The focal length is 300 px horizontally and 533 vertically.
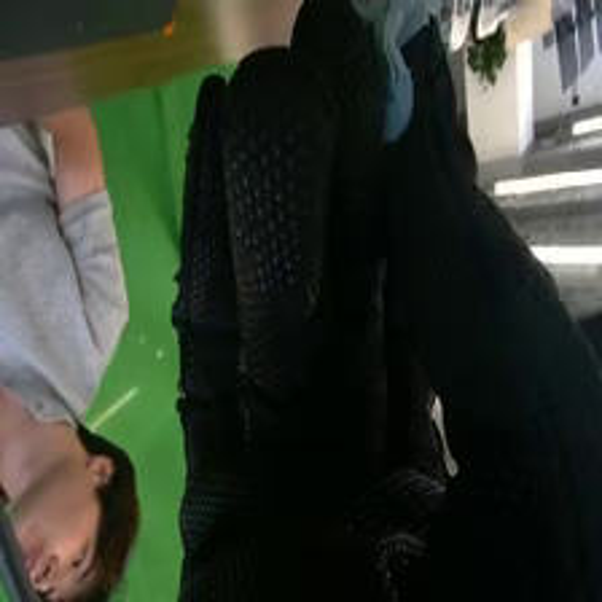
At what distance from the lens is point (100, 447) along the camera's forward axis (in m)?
0.691

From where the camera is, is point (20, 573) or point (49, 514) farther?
point (49, 514)

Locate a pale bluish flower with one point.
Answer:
(399, 87)

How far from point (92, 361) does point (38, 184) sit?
0.234m

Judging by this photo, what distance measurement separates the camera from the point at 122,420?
1226 millimetres

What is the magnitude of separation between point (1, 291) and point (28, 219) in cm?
9.0

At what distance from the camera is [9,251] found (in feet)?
1.899

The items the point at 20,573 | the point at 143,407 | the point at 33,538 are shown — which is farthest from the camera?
the point at 143,407

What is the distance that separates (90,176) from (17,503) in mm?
401

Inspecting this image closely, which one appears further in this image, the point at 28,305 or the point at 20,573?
the point at 28,305

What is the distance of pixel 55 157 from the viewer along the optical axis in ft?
2.131

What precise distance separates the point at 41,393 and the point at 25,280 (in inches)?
5.28

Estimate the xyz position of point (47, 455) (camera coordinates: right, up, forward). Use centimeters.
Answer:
(-53.2, -18.3, 62.3)

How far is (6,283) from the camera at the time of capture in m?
0.576

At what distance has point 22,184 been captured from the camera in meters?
0.607

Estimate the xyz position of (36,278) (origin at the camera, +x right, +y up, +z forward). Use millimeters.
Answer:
(-540, 23, 607)

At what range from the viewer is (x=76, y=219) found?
25.93 inches

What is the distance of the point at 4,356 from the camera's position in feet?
1.941
